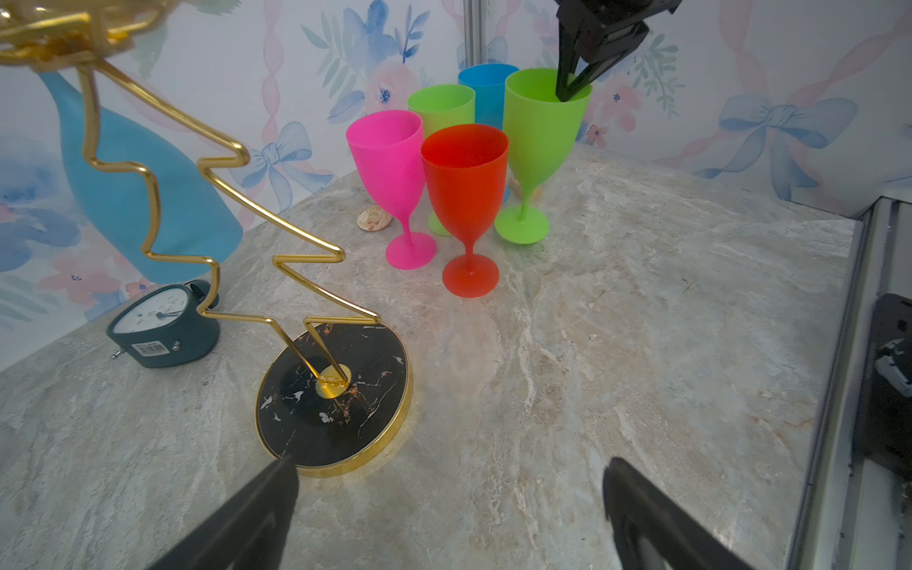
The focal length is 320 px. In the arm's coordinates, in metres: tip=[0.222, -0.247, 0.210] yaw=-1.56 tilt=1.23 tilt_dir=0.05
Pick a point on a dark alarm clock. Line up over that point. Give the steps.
Dark alarm clock: pixel (159, 331)
Going straight down, the gripper lands at: (473, 562)
Error right in the image: about -0.318 m
Error up in the image: about 0.181 m
Image right, in the arm's axes = (cos(yaw), sin(yaw)) = (cos(-1.56), sin(-1.56)) = (0.011, -1.000)
Image up, in the arm's axes = (-sin(yaw), cos(yaw)) = (1.000, 0.011)
Move = error right * image right + error up * image up = -0.318 * (0.011, -1.000) + 0.181 * (1.000, 0.011) = (0.178, 0.320) m
Goal = tip + move = (0.222, -0.247) + (0.178, 0.320) = (0.400, 0.073) m
Length of the move = sqrt(0.178^2 + 0.320^2) = 0.366 m
Lined up before moving (within 0.02 m)? 0.366 >= 0.02, so no
